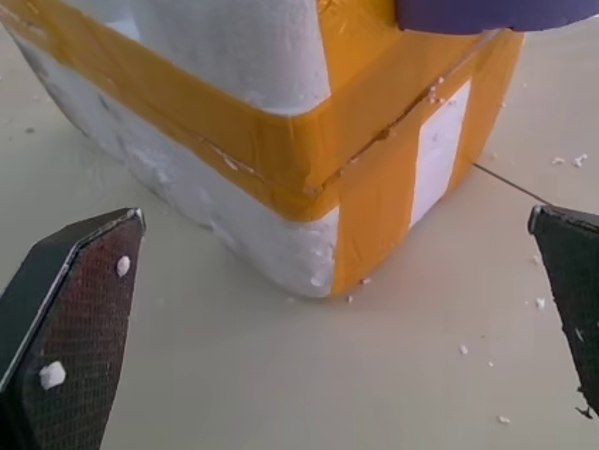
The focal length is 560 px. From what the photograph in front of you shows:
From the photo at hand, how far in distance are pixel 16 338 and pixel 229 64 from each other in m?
0.102

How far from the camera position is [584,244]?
90 millimetres

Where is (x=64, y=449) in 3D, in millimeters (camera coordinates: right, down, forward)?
(-28, 27, 66)

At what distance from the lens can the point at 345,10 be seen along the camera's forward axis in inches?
5.16

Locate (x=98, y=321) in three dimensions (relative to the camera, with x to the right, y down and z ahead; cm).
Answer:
(-2.8, 1.4, 7.7)

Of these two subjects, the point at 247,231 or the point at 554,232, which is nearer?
the point at 554,232

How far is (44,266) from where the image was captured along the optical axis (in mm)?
72

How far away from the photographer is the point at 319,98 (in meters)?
0.147

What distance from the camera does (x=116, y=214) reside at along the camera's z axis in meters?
0.096

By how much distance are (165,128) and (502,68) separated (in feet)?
0.488

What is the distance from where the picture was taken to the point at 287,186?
17.8 cm

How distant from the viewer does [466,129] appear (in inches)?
10.22

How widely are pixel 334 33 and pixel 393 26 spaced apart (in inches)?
1.08

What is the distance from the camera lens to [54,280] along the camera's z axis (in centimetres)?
6.9

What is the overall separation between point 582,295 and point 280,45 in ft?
0.264

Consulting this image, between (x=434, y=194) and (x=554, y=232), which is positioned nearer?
(x=554, y=232)

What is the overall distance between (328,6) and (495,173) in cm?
21.1

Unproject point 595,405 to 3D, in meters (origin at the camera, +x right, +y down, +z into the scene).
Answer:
(0.043, 0.026, 0.086)

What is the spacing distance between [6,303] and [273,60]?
3.49 inches

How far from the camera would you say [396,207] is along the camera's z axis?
0.245 m

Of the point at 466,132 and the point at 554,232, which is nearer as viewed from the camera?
the point at 554,232
